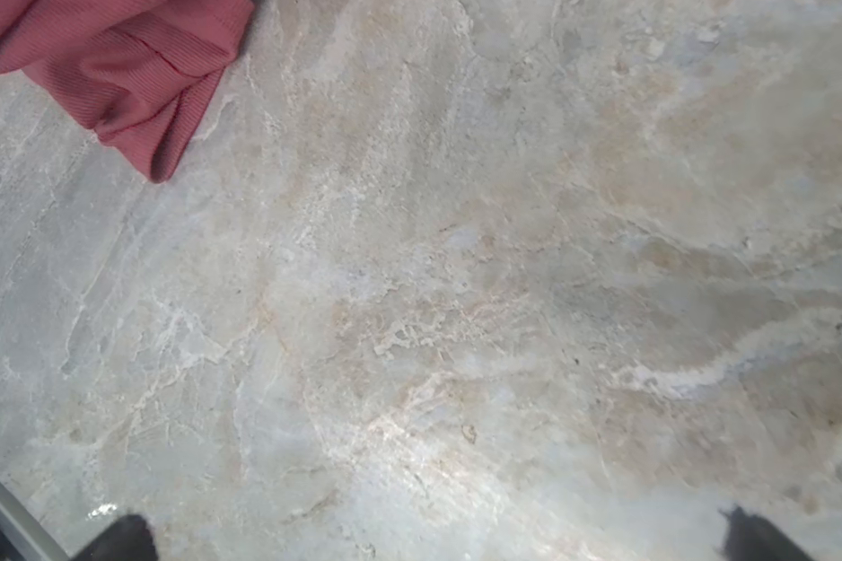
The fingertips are 11.6cm off the table.
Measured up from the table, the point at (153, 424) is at 0.0cm.
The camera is 20.5cm above the table.
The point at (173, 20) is 2.6cm above the table.
